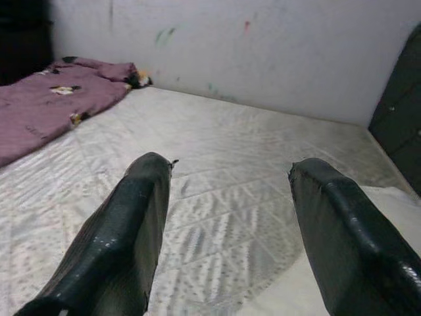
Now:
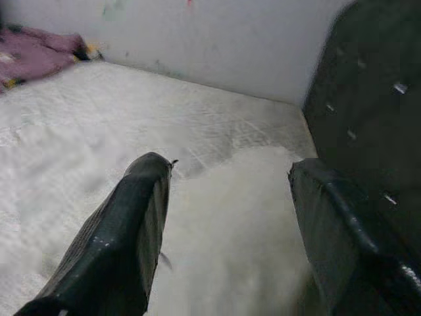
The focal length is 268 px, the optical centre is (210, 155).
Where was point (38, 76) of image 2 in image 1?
[100, 109]
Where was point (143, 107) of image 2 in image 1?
[210, 139]
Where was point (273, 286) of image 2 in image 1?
out of view
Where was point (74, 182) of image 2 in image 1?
[174, 238]
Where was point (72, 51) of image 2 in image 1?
[126, 80]
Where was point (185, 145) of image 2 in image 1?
[270, 184]
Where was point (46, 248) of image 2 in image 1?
out of view
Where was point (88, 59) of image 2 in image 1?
[140, 86]
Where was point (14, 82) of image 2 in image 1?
[81, 118]
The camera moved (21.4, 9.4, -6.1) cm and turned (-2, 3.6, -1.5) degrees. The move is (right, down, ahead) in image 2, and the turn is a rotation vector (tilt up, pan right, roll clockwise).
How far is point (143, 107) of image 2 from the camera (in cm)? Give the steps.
Same point in image 1: (210, 139)
Lens distortion: small
With the camera's turn undone = (210, 139) rotated by (2, -3.6, 1.5) degrees = (194, 129)
Disparity in x = 194 − 143 = 51 px
Pixels from centre = 194 − 210 = -16 px
Depth = (focal length × move right − pixels from centre × move ahead) ÷ disparity = (268 × 21.4 − (-16) × (-6.1)) ÷ 51 = (5735.2 − 97.6) ÷ 51 = 5637.6 ÷ 51 = 110.5 cm
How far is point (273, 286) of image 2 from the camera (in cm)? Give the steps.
Same point in image 1: out of view, so can't triangulate
Estimated depth ≈ 35.9 cm
